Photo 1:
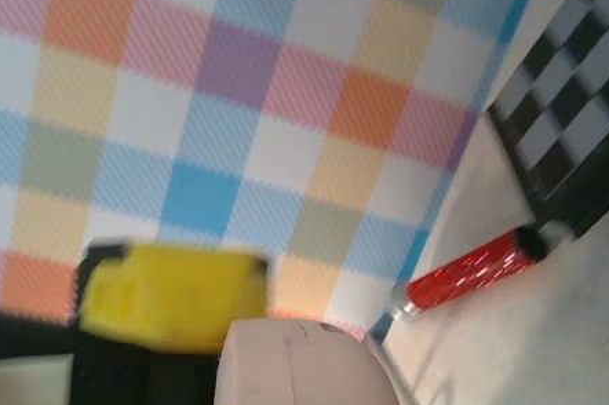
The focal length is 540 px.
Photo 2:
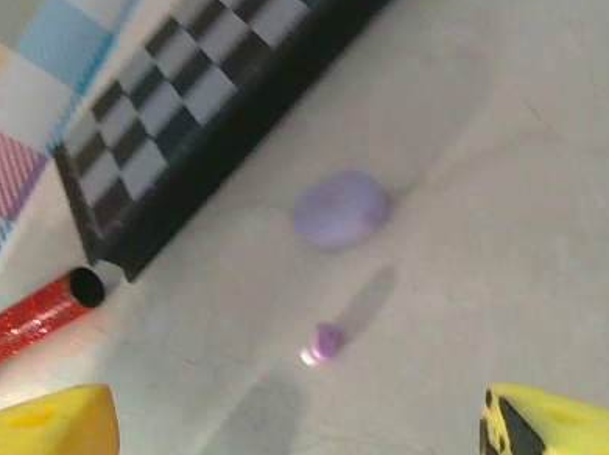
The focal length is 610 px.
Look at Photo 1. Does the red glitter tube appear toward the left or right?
right
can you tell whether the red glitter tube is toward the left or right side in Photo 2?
left
